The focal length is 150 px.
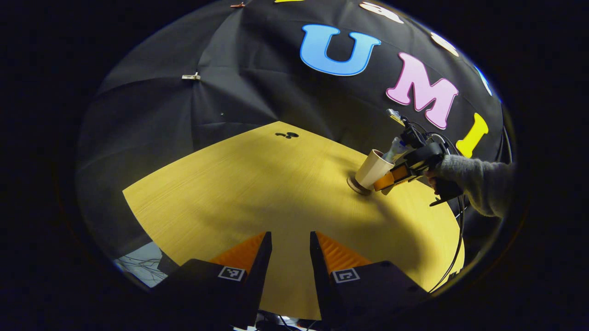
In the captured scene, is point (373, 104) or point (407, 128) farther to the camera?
point (373, 104)

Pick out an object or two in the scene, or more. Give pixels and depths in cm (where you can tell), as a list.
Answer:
- yellow table (257,184): 30.8 cm
- grey sleeve (478,179)
- pale cup (372,168): 35.1 cm
- round cork coaster (354,185): 40.0 cm

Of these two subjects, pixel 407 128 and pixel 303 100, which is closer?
pixel 407 128

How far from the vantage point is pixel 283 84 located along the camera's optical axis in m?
0.59

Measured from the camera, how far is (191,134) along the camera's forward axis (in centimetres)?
54.9

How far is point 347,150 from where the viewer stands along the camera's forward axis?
0.68m

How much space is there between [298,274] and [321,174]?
0.31 m

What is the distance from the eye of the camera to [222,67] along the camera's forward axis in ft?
1.54

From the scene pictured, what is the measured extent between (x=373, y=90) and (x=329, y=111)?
239 mm

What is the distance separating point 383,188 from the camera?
348 mm

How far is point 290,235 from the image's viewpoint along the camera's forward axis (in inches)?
8.69

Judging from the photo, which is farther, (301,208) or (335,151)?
(335,151)

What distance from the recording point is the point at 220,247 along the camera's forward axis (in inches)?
6.46

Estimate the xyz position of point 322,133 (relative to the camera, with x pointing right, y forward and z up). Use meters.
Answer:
(0.146, 0.729, 0.210)

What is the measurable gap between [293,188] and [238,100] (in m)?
0.59

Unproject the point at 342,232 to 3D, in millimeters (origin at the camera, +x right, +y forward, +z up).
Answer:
(93, 249, -139)

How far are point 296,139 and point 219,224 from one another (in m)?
0.49

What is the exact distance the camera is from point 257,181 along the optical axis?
316mm
